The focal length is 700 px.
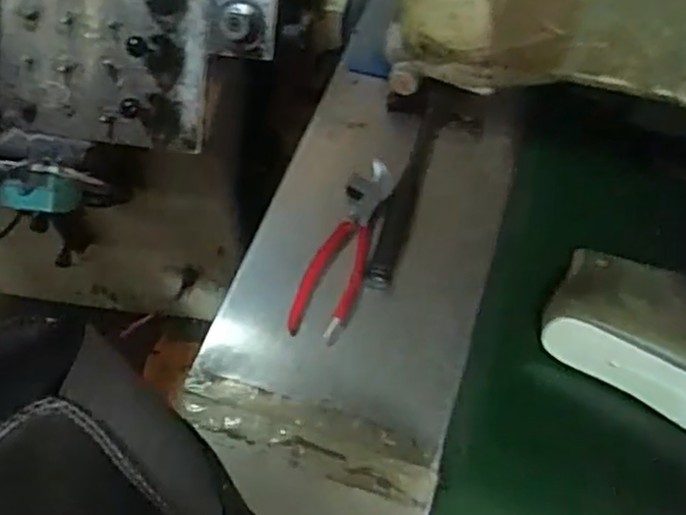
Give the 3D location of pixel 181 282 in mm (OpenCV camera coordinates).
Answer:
(-285, 44, 1239)

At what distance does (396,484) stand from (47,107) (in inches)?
23.21

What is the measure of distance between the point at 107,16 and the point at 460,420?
58.2cm

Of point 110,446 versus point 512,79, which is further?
point 512,79

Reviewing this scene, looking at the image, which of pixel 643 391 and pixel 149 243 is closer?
pixel 643 391

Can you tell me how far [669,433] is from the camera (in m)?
0.62

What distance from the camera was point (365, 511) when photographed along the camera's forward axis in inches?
21.78

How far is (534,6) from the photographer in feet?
0.86

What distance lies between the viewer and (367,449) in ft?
1.89

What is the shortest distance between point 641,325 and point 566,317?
0.06 meters

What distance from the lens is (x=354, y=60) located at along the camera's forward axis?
2.679ft

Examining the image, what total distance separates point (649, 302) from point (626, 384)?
0.07m

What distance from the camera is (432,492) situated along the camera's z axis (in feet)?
1.84

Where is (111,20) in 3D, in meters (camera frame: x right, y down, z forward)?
(-0.262, -0.269, 0.794)

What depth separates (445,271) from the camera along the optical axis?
0.66 meters

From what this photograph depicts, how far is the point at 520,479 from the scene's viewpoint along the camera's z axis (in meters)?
0.63

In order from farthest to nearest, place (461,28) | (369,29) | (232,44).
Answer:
(369,29) → (232,44) → (461,28)

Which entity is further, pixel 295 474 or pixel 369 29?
pixel 369 29

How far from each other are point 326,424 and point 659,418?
29.9cm

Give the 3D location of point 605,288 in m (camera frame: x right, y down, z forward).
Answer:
(0.232, 0.027, 0.621)

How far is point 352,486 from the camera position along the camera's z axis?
56.3 cm

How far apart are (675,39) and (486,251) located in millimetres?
422

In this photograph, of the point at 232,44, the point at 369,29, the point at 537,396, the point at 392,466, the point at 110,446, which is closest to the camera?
the point at 110,446
